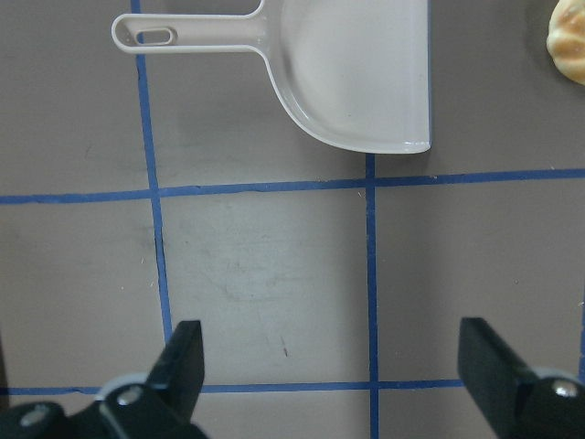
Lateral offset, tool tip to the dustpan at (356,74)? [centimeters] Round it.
right 4
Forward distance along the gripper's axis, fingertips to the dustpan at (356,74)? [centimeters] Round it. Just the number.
31
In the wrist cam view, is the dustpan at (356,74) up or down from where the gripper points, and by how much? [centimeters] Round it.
up 13
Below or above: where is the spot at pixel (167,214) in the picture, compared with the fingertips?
above
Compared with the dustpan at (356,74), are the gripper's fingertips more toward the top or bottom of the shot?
bottom
